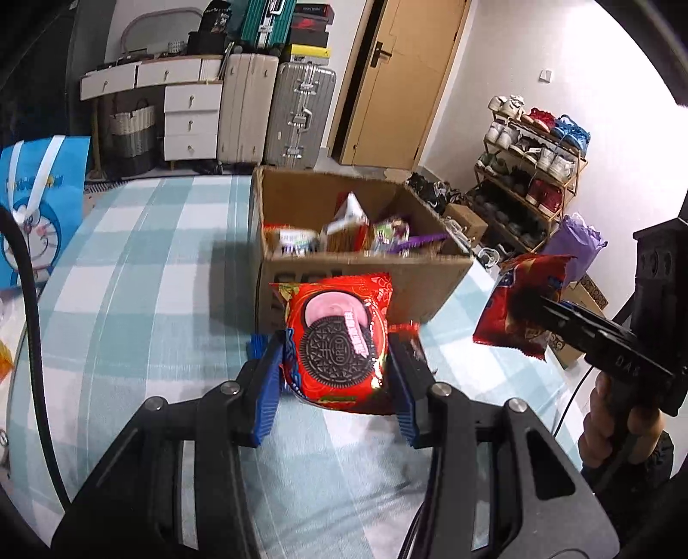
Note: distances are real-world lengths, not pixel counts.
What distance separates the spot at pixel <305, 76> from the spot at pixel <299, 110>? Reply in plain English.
Taking depth into account, the spot at pixel <305, 76> and the spot at pixel <299, 110> are 27.0 cm apart.
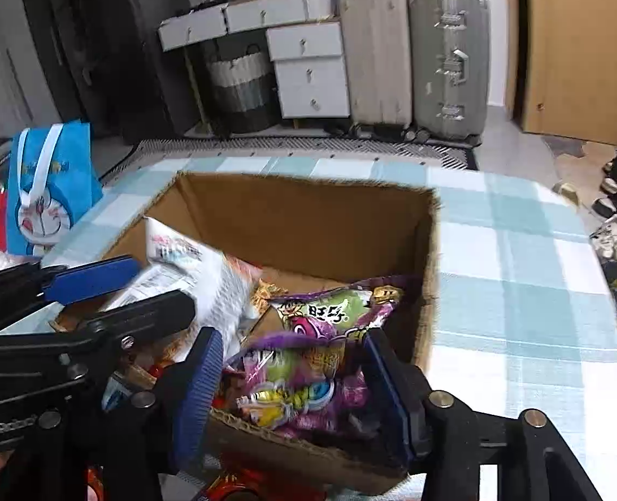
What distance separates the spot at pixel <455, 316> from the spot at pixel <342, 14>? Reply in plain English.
Taking depth into account, the spot at pixel <455, 316> and the spot at pixel <342, 14> are 156.6 cm apart.
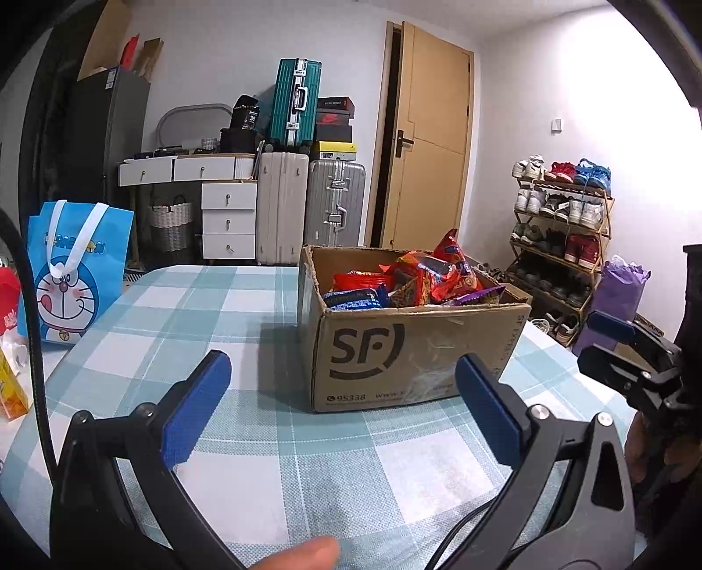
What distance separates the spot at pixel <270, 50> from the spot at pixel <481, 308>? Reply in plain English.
Taking depth into account, the spot at pixel <270, 50> and the spot at pixel <481, 308> are 246.5 cm apart.
